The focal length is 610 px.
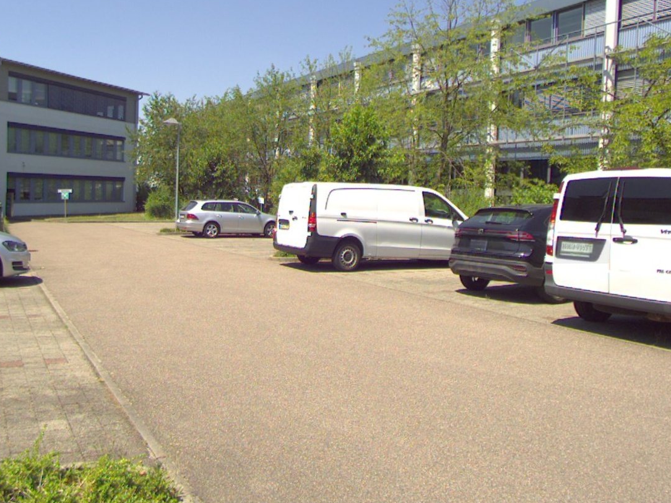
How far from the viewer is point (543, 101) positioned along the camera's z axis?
29.1 metres

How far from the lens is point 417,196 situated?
1441cm

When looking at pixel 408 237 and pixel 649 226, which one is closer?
pixel 649 226

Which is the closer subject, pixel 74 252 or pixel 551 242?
pixel 551 242

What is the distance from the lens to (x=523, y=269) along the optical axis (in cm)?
977

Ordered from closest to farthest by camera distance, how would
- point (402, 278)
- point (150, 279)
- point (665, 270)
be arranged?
point (665, 270), point (150, 279), point (402, 278)

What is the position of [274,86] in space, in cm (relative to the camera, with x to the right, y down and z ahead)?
(-365, -942, 3563)

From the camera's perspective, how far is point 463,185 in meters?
20.7

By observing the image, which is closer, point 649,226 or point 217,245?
point 649,226

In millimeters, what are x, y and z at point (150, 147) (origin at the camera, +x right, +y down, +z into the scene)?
(-11838, -6376, 37514)

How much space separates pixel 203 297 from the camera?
8.90 meters

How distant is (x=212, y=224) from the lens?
23.2 meters

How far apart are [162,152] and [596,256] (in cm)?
3680

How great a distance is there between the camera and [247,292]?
9.46 metres

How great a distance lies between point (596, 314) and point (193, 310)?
5.28 meters

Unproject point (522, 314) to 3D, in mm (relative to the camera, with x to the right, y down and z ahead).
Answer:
(2375, 776, 8469)

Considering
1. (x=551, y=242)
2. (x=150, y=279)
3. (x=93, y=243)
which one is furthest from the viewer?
(x=93, y=243)

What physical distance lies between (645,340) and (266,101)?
3332cm

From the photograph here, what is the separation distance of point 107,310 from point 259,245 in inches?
409

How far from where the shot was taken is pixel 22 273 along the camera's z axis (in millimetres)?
10988

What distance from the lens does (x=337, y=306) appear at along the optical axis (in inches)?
336

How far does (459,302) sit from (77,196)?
4089 cm

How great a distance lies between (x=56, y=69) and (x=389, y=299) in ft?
129
